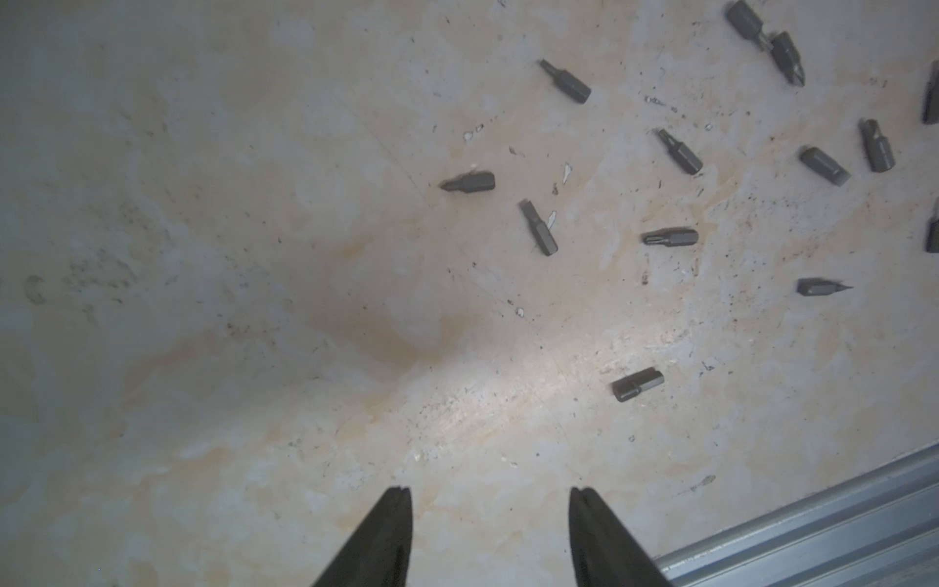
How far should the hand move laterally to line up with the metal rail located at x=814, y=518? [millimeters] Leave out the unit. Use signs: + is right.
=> +196
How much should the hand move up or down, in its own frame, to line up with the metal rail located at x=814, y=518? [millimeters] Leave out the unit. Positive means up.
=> -102
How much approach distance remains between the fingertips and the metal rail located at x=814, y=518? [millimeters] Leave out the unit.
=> 55
